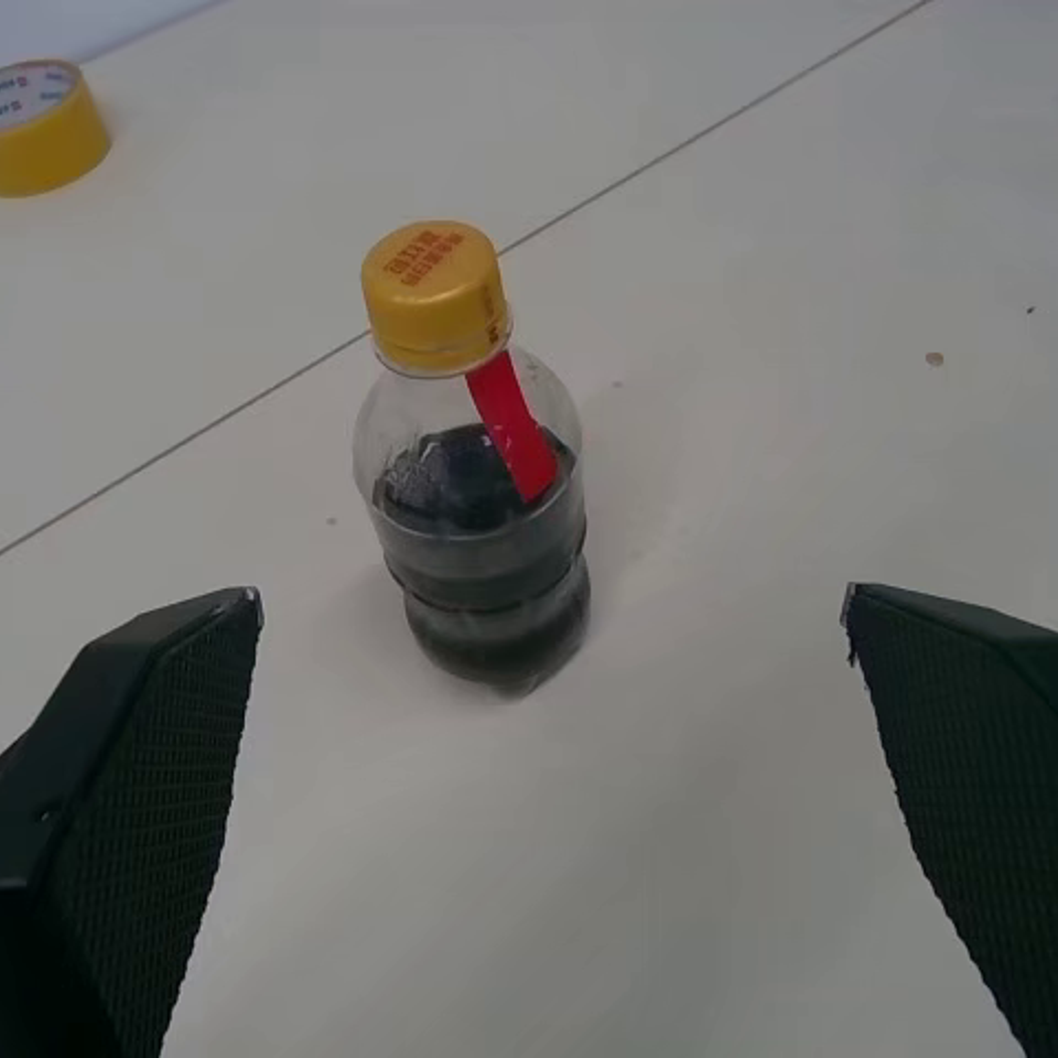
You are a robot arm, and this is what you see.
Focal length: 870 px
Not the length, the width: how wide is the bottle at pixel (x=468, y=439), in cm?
5.7 cm
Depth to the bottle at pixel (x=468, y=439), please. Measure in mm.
201 mm
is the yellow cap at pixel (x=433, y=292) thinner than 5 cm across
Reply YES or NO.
YES
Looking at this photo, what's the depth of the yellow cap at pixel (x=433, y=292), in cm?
16.9 cm
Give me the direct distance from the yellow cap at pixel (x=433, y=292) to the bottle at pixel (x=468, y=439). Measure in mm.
41 mm
